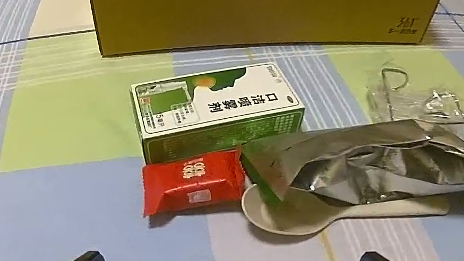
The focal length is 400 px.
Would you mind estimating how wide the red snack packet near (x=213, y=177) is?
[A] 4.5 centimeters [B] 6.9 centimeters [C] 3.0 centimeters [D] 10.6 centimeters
C
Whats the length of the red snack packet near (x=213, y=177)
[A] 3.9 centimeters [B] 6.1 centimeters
B
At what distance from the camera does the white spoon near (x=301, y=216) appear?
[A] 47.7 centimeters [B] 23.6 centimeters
B
